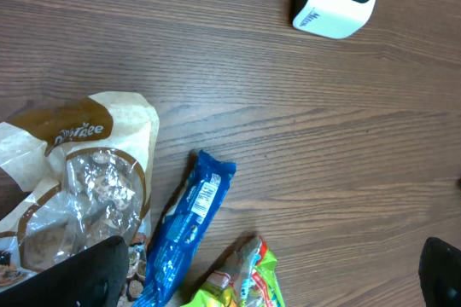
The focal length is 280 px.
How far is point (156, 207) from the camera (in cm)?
31.5
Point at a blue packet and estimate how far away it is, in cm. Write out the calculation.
Location: (188, 217)
Opposite edges: (162, 223), (199, 242)
Size in the image = √((199 - 162)² + (242 - 223)²) = 42 px
Real size ≈ 4.5 cm
Distance from the camera = focal length · real size / size in the image = 280 · 4.5 / 42 = 30.0 cm
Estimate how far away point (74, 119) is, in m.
0.249
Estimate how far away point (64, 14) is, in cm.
27.1
